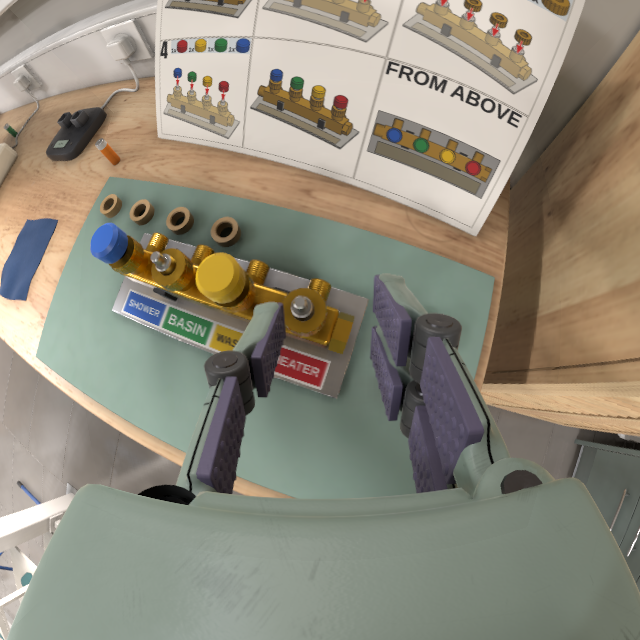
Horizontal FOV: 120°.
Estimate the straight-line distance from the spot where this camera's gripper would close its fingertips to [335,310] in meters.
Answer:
0.102

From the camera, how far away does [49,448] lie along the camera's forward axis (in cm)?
97.5

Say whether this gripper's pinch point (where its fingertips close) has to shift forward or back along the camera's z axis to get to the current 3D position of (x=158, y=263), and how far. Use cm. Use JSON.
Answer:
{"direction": "forward", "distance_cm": 6.4}

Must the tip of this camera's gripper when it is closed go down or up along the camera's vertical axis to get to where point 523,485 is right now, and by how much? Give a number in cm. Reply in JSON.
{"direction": "down", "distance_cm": 1.9}

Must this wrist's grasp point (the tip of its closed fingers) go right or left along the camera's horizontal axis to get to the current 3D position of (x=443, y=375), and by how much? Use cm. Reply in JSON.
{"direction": "right", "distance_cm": 2.6}

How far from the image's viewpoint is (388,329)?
4.41 inches

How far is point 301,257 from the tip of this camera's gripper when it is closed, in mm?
168

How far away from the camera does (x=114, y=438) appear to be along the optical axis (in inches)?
38.86

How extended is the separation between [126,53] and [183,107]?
20.4cm

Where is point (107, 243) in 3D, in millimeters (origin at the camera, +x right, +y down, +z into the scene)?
(-160, -58, 188)

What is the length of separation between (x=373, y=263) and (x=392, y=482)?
203 mm

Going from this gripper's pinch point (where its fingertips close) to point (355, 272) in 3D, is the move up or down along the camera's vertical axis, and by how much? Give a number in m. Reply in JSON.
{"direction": "up", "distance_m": 0.051}

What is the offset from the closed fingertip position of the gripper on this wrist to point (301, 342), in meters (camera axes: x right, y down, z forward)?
(-0.020, 0.012, 0.133)

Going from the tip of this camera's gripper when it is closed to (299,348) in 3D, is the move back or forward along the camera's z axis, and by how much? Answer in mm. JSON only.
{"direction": "forward", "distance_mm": 133}

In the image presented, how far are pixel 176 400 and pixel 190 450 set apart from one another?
224 mm

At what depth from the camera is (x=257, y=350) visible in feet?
0.342

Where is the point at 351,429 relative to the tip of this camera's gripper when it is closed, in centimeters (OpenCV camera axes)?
(2.4, 8.8, 12.3)

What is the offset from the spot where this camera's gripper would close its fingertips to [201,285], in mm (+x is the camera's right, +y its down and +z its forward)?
(-77, -29, 48)

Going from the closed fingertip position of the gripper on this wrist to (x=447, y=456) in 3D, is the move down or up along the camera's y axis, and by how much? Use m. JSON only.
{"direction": "down", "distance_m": 0.022}

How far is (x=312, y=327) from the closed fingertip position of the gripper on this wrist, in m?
0.069
